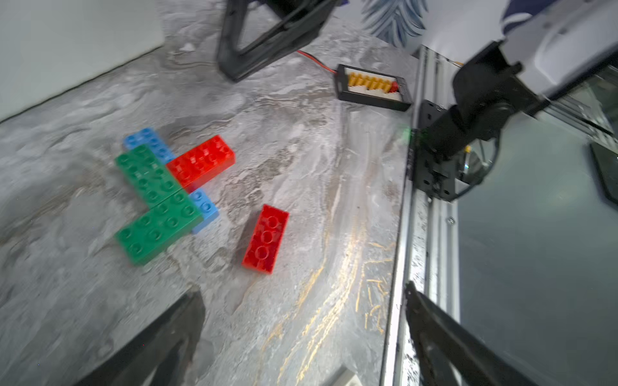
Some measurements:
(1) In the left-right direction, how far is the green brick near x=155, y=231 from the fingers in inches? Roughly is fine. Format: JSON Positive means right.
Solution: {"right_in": -5}
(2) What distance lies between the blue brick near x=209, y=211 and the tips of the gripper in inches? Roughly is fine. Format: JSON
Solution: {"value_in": 7}
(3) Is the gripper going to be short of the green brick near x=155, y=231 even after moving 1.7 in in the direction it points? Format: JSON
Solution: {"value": true}
